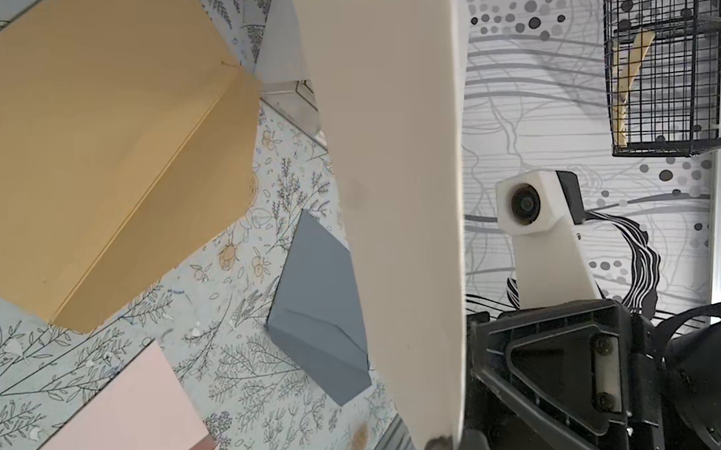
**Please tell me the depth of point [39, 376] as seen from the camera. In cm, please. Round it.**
Approximately 29 cm

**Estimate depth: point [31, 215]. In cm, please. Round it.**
Approximately 28 cm

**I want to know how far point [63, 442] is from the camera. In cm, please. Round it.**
Approximately 31 cm

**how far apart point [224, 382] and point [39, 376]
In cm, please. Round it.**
Approximately 14 cm

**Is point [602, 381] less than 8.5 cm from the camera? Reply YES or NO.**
NO

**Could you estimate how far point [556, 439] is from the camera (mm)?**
Approximately 164 mm

